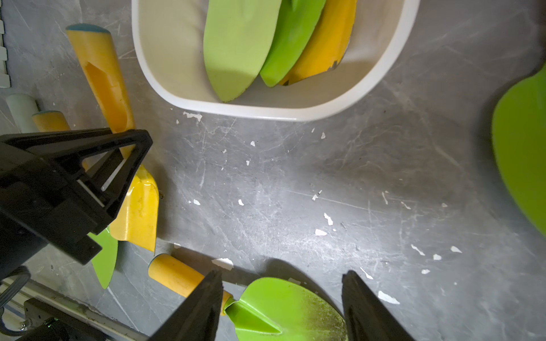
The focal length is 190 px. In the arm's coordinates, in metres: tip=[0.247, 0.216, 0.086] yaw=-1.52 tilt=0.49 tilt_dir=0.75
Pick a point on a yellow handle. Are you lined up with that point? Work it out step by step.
Yellow handle: at (169, 271)
Where the gripper would land: (306, 223)
Offset right in the picture: about -0.132 m
Offset up in the picture: about -0.054 m
Picture right, in the arm's axes = (cos(yaw), sin(yaw)) = (cos(-1.52), sin(-1.52)) = (0.051, -0.999)
Picture up, in the arm's axes = (-sin(yaw), cos(yaw)) = (0.999, 0.051)
Move = offset right * picture right + offset up * picture up = -0.132 * (0.051, -0.999) + (-0.054) * (0.999, 0.051) = (-0.061, 0.129) m
Target = tip + move = (0.247, 0.216) + (-0.061, 0.129) = (0.186, 0.345) m
Length of the move = sqrt((-0.061)^2 + 0.129^2) = 0.143 m
Lined up (within 0.02 m)? 0.143 >= 0.02, so no
